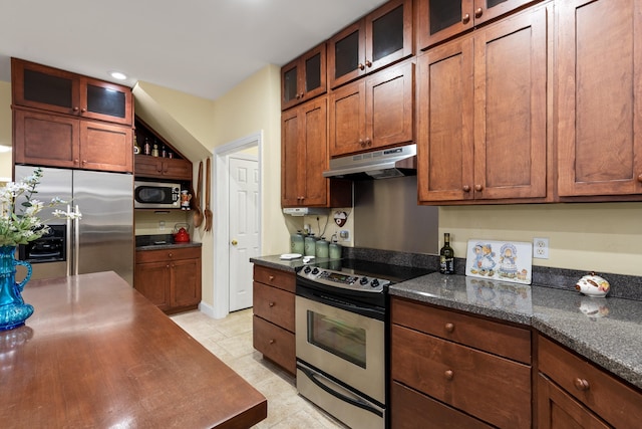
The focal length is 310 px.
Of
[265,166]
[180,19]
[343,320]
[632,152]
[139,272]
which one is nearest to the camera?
[632,152]

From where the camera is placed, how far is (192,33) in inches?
97.0

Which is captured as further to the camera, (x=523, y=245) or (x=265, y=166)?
(x=265, y=166)

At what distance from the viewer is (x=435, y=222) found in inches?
85.9

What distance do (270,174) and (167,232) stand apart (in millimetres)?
2294

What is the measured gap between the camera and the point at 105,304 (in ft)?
5.08

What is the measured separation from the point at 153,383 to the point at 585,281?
189 centimetres

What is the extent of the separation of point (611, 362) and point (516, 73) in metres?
1.33

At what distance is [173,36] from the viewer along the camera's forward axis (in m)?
2.50

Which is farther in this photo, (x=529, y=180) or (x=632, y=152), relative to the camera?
(x=529, y=180)

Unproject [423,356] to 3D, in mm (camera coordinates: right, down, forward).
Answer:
(531, 731, 1577)

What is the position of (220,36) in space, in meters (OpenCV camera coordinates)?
(-0.83, -1.46, 2.51)

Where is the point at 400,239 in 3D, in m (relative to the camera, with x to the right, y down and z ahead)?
(0.62, 0.19, 2.37)

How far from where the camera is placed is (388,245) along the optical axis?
2443 mm

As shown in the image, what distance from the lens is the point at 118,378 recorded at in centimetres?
85

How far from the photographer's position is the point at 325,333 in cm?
209

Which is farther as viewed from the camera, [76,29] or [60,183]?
[60,183]

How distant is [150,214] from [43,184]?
4.49 feet

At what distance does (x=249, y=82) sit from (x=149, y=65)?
0.95m

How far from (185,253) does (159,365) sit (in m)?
3.43

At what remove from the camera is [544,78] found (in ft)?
4.82

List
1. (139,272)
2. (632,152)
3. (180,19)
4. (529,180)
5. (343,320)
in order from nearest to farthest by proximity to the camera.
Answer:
(632,152), (529,180), (343,320), (180,19), (139,272)

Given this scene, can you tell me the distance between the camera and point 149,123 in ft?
13.2
